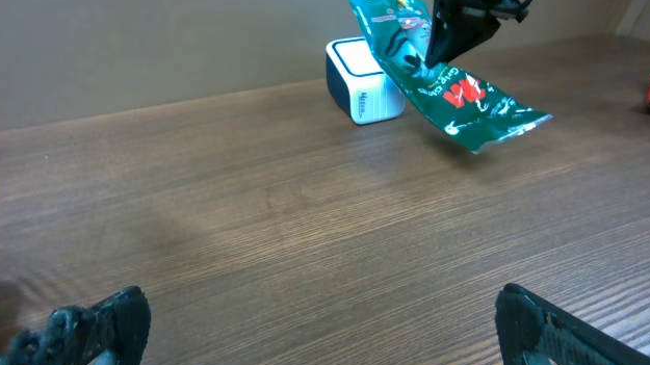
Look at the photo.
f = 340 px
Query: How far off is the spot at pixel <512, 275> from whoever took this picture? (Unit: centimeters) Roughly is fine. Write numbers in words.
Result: Twenty-eight centimetres.
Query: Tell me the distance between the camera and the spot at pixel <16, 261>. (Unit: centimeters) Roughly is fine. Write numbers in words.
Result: Thirty centimetres.
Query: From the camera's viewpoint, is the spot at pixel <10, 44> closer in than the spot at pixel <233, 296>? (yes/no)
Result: No.
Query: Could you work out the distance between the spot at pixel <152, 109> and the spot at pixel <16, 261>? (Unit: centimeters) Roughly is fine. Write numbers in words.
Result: Thirty centimetres.
